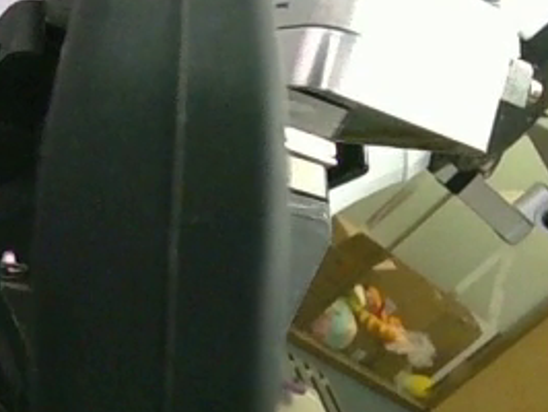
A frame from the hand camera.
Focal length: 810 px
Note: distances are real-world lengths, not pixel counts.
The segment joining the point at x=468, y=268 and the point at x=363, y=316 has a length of 1.7 ft.
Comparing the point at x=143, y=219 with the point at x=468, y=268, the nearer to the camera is the point at x=143, y=219.
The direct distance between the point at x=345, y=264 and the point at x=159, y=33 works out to 11.8 ft.
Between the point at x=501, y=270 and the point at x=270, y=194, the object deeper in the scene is the point at x=501, y=270.
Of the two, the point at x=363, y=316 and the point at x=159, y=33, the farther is the point at x=363, y=316.
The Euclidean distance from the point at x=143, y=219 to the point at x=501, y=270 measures 13.0 ft.
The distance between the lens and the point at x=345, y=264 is 11.9 ft.
